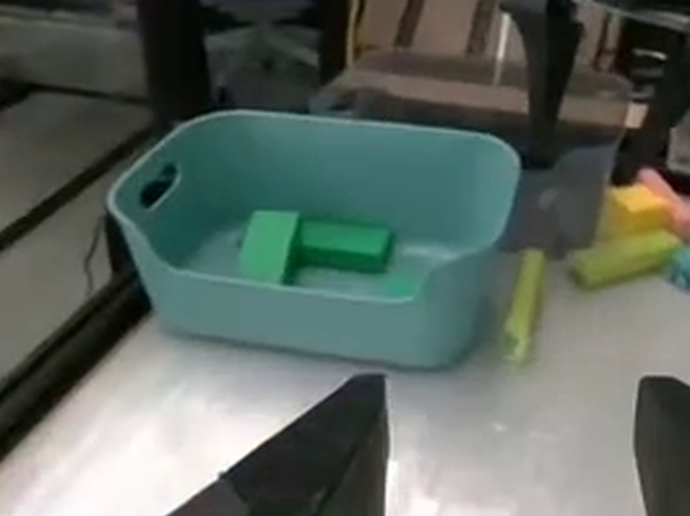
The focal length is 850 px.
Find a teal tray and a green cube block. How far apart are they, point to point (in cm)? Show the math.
Teal tray: pixel (417, 181), depth ≈ 51.2 cm
Green cube block: pixel (337, 246), depth ≈ 50.6 cm
Offset in the image plane ≈ 6.2 cm
Depth offset = 51.2 - 50.6 = 0.6 cm
Distance = √(offset in the image plane² + depth offset²) = √(6.2² + 0.6²) = 6.2 cm
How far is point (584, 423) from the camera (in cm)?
40.8
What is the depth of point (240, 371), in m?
0.436
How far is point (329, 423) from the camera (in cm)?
8.9
